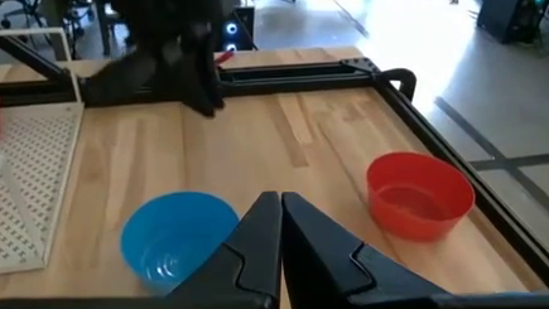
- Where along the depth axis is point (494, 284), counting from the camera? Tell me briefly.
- From the viewpoint of this photo, point (494, 284) is 43.3 cm away.
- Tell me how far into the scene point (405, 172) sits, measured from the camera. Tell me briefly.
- Point (405, 172) appears at a camera distance of 53.4 cm.
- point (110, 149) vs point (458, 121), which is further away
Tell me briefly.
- Between point (110, 149) and point (458, 121), the greater distance from the camera belongs to point (458, 121).
